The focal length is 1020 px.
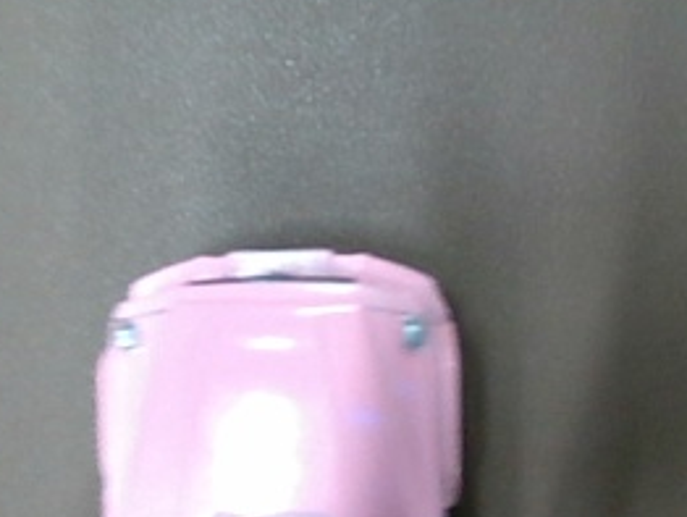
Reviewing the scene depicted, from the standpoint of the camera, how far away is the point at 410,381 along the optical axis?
0.461 ft

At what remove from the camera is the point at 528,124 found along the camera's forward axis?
0.158 metres

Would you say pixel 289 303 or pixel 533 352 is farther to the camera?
pixel 533 352

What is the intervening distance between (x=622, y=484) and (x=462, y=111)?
64 millimetres

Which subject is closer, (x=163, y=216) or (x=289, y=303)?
(x=289, y=303)

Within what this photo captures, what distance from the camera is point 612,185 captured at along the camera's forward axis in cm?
15.7

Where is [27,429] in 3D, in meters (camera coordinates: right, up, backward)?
(-0.052, -0.028, -0.167)

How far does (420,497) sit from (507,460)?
2.8 centimetres

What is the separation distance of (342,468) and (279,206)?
0.156 feet

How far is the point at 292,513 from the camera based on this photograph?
0.428 ft

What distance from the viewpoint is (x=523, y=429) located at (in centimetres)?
15.9

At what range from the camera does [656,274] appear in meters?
0.156

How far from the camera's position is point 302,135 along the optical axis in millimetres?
162

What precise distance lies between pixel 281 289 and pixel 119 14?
2.20 inches

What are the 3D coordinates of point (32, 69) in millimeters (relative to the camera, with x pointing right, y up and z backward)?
(-49, 30, -166)

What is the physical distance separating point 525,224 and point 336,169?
3.1cm

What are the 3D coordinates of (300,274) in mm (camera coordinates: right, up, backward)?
(-6, -3, -147)

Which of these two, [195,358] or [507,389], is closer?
[195,358]

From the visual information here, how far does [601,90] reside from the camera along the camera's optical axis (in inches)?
6.18

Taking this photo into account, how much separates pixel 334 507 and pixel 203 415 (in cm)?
2.2

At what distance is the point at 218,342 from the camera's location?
13.7cm
